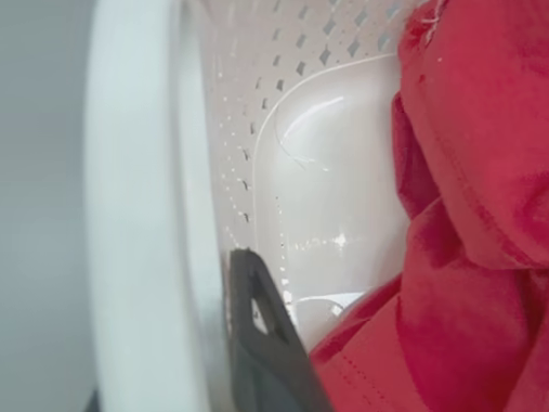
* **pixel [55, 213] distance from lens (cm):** 32.3
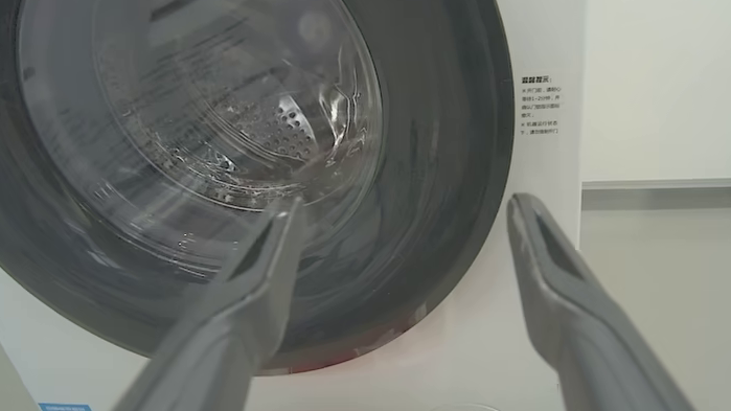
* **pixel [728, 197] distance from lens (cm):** 101.6
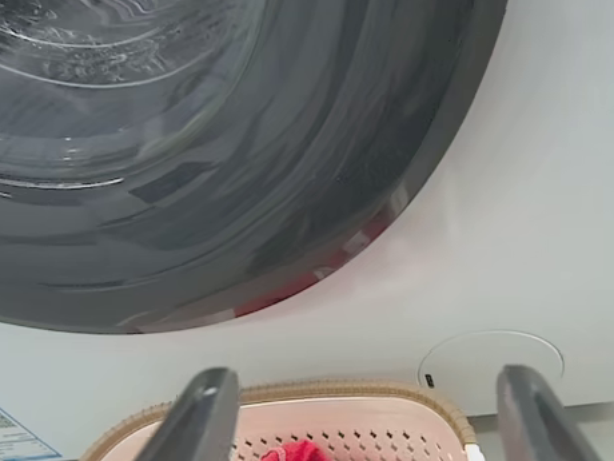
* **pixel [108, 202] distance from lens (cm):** 39.1
